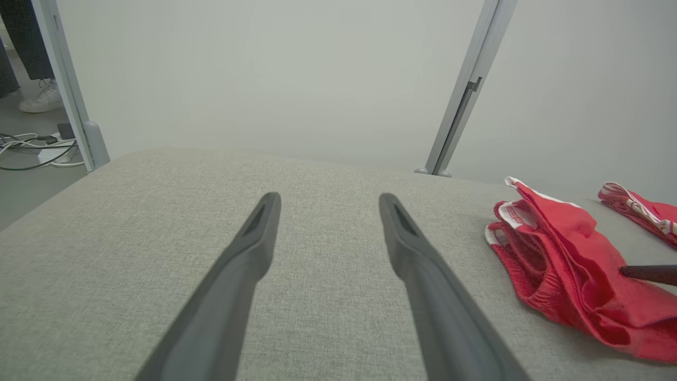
Need depth of point (110, 195) from the camera. Round it. Answer: 0.30 meters
Need depth of point (566, 353) from the camera. Round it. Answer: 0.20 meters
Need depth of point (552, 71) from the camera. Round it. Answer: 0.62 meters
Need depth of point (494, 305) from the camera. Round it. Answer: 0.23 meters
Need depth of point (586, 170) from the camera. Round it. Answer: 0.75 meters
Need depth of point (218, 57) from the camera. Round it. Answer: 0.64 meters
Find the real distance, not the image one, between point (566, 353) and point (110, 195). Round it. Answer: 0.49 meters
